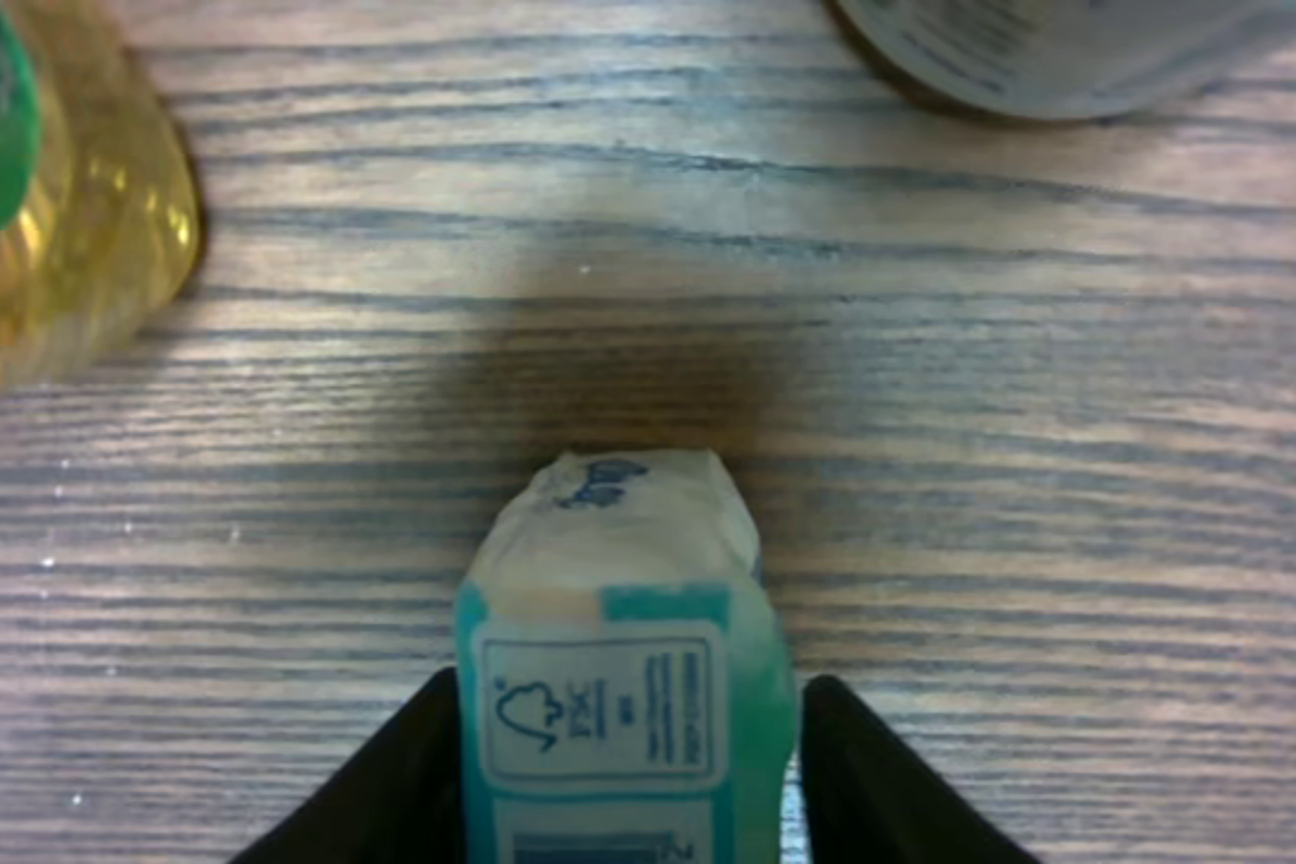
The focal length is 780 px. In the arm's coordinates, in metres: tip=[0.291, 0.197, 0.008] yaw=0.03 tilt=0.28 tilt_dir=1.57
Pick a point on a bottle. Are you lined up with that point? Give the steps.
Bottle: at (46, 181)
Going straight down, the gripper lands at: (659, 653)
Error right in the image ≈ -0.062 m
Error up in the image ≈ 0.062 m
Image right, in the arm's axes = (cos(yaw), sin(yaw)) = (cos(0.03), sin(0.03)) = (1.000, 0.030)
Image up, in the arm's axes = (-sin(yaw), cos(yaw)) = (-0.030, 1.000)
Move = error right * image right + error up * image up = -0.062 * (1.000, 0.030) + 0.062 * (-0.030, 1.000) = (-0.064, 0.060) m
Goal = tip + move = (0.291, 0.197) + (-0.064, 0.060) = (0.227, 0.257) m
Distance to move = sqrt((-0.064)^2 + 0.060^2) = 0.088 m
Lined up (within 0.02 m)? 0.088 >= 0.02, so no
